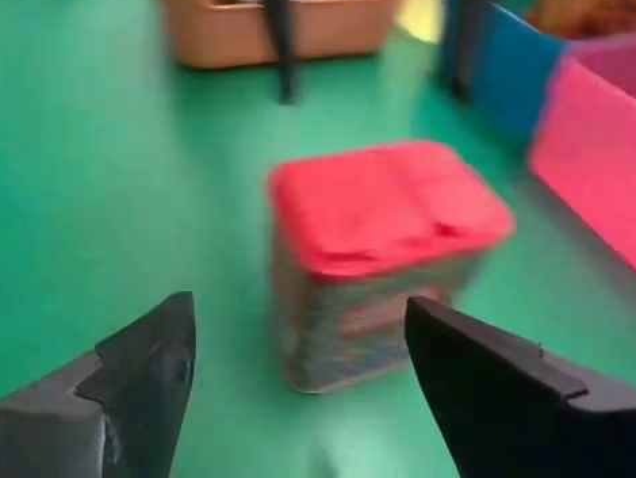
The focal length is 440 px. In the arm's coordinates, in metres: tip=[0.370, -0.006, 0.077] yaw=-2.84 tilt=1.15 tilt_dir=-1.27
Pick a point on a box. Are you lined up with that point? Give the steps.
Box: pixel (386, 255)
Spot straight below the gripper: (291, 432)
Offset right in the picture ≈ 0.021 m
Offset up in the picture ≈ 0.013 m
Picture right, in the arm's axes = (cos(yaw), sin(yaw)) = (cos(-2.84), sin(-2.84)) = (-0.955, -0.297)
Picture up, in the arm's axes = (-sin(yaw), cos(yaw)) = (0.297, -0.955)
Move = offset right × picture right + offset up × picture up = 0.021 × (-0.955, -0.297) + 0.013 × (0.297, -0.955) = (-0.016, -0.019) m
New position = tip + move = (0.370, -0.006) + (-0.016, -0.019) = (0.354, -0.025) m
Distance to move = √((-0.016)² + (-0.019)²) = 0.025 m
Lined up (within 0.02 m)? 0.025 ≥ 0.02, so no
